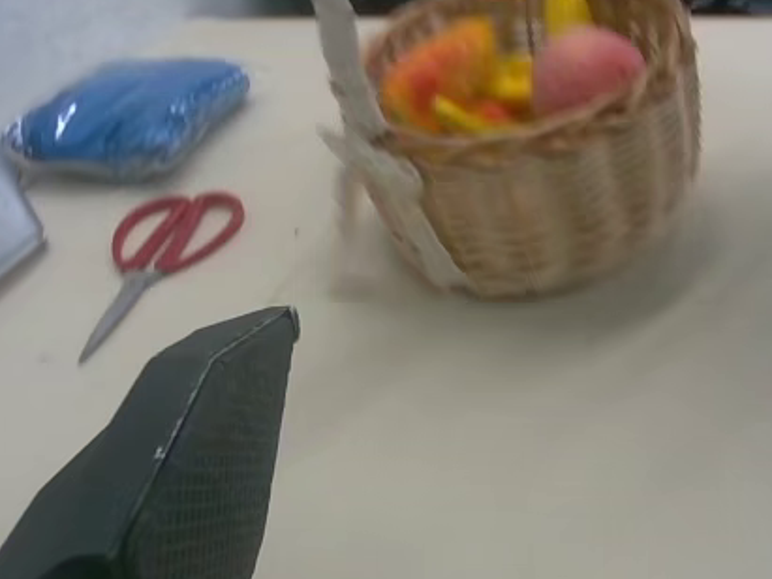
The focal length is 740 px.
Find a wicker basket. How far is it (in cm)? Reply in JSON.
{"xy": [526, 211], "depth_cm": 34.0}
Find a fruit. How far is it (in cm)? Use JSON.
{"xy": [588, 64], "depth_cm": 36.7}
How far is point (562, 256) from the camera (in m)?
0.363
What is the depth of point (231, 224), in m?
0.511
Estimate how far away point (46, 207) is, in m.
0.566
